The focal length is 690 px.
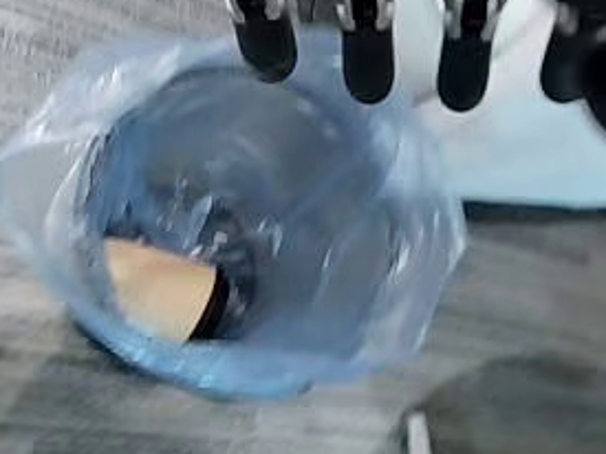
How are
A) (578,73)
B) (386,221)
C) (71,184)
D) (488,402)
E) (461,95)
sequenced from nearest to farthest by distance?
(578,73), (461,95), (71,184), (386,221), (488,402)

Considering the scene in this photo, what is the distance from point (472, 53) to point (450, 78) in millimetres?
15

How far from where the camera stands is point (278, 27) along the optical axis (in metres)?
0.18

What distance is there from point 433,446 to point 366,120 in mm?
372

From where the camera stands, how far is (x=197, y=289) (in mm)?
596

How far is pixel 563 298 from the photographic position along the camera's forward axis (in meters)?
0.81

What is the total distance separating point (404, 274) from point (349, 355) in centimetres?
8.1

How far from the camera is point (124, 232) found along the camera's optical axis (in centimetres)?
61.9

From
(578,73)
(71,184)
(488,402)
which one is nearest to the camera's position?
(578,73)

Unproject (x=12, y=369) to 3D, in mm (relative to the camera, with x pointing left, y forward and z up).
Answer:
(217, 612, -109)

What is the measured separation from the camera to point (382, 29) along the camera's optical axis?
0.18 m

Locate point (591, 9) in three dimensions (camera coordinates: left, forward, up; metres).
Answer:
(-0.027, 0.061, 0.021)

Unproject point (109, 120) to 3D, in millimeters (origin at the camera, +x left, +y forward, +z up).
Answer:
(101, 410, 59)

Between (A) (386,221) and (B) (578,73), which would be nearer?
(B) (578,73)

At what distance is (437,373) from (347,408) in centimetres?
10.6

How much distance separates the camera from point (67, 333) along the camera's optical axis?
62.9 cm

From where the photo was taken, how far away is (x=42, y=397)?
2.018 ft

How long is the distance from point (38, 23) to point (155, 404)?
0.34 meters

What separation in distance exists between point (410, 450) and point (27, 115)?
1.503ft

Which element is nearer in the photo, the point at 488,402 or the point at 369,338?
the point at 369,338

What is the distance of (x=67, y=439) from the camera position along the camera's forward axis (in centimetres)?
61.5

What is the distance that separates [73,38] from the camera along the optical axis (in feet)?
2.18
